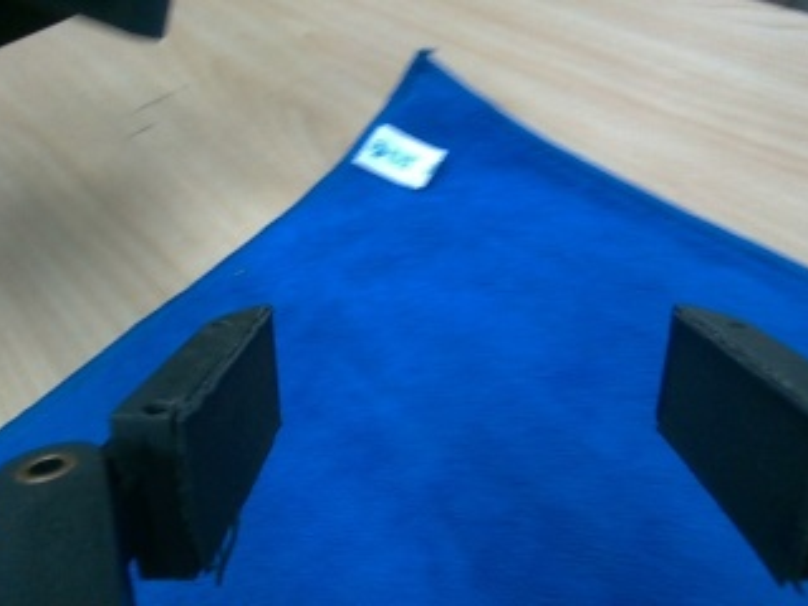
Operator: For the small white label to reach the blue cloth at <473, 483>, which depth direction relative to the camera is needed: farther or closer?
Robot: Closer.
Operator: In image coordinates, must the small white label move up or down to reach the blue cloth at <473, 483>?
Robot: Down.
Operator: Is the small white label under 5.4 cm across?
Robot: Yes.
